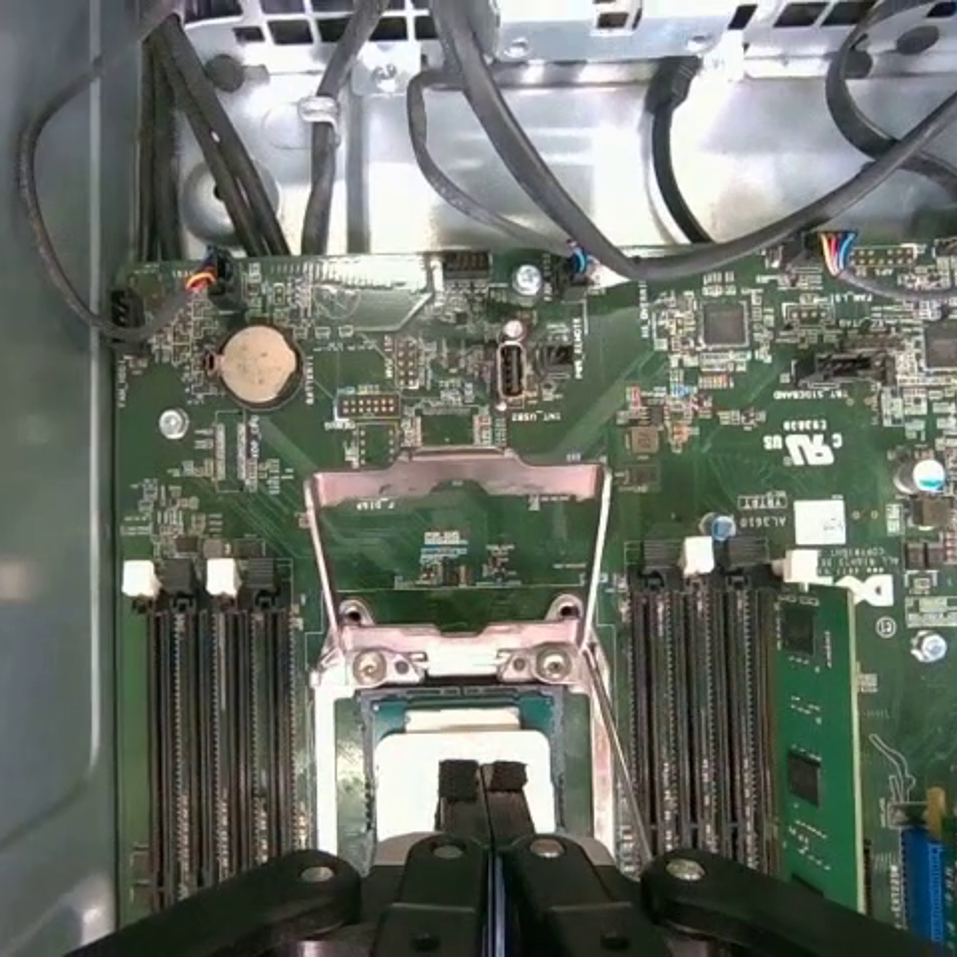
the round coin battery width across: 2.2 centimetres
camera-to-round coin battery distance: 20.3 centimetres
